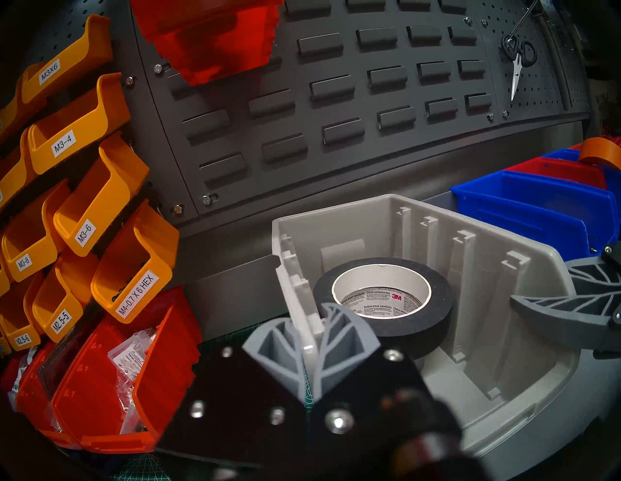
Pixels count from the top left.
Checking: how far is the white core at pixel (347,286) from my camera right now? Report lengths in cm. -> It's 20.6 centimetres away.
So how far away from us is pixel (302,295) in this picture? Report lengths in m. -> That's 0.126 metres.
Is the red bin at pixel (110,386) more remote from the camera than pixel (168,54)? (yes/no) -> yes
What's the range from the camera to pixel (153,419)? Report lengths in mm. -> I'd say 132 millimetres.
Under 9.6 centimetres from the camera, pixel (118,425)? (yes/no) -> no
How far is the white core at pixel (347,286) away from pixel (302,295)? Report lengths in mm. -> About 89 millimetres, straight-line.
